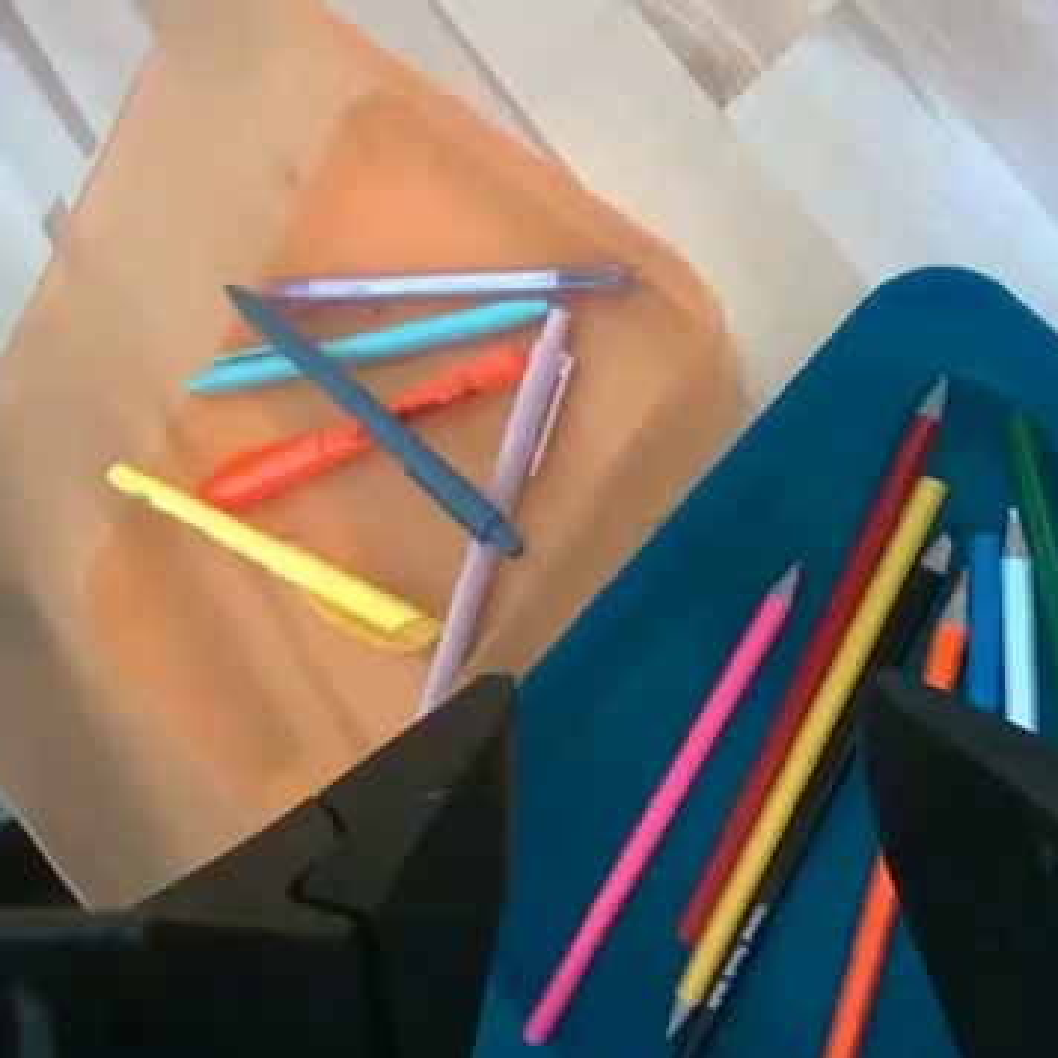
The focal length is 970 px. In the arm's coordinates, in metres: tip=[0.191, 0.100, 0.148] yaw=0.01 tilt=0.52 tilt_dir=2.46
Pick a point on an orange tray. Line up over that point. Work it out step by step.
Orange tray: pixel (156, 699)
Where the gripper would land: (876, 592)
Offset right in the picture ≈ -0.264 m
Offset up in the picture ≈ -0.052 m
Picture right, in the arm's axes = (cos(yaw), sin(yaw)) = (cos(0.01), sin(0.01)) = (1.000, 0.010)
Picture up, in the arm's axes = (-sin(yaw), cos(yaw)) = (-0.010, 1.000)
Move = offset right · picture right + offset up · picture up = -0.264 · (1.000, 0.010) + (-0.052) · (-0.010, 1.000) = (-0.263, -0.055) m
Target = tip + move = (0.191, 0.100) + (-0.263, -0.055) = (-0.072, 0.045) m
Distance to move = √((-0.263)² + (-0.055)²) = 0.269 m
Lined up to begin with (within 0.02 m)? 0.269 ≥ 0.02, so no
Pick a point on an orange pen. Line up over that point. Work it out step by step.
Orange pen: pixel (286, 462)
Where the gripper would land: (876, 592)
Offset right in the picture ≈ -0.195 m
Offset up in the picture ≈ 0.037 m
Picture right, in the arm's axes = (cos(yaw), sin(yaw)) = (cos(0.01), sin(0.01)) = (1.000, 0.010)
Picture up, in the arm's axes = (-sin(yaw), cos(yaw)) = (-0.010, 1.000)
Move = offset right · picture right + offset up · picture up = -0.195 · (1.000, 0.010) + 0.037 · (-0.010, 1.000) = (-0.195, 0.035) m
Target = tip + move = (0.191, 0.100) + (-0.195, 0.035) = (-0.004, 0.135) m
Distance to move = √((-0.195)² + 0.035²) = 0.198 m
Lined up to begin with (within 0.02 m)? 0.198 ≥ 0.02, so no
